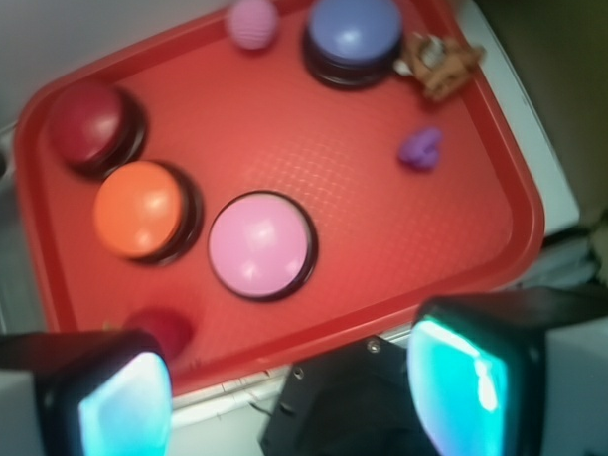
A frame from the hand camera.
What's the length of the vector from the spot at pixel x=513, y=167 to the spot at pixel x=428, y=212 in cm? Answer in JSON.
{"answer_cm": 7.2}

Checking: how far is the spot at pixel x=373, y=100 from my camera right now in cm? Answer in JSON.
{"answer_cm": 27.4}

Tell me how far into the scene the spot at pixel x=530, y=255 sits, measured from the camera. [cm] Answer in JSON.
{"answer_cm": 23.9}

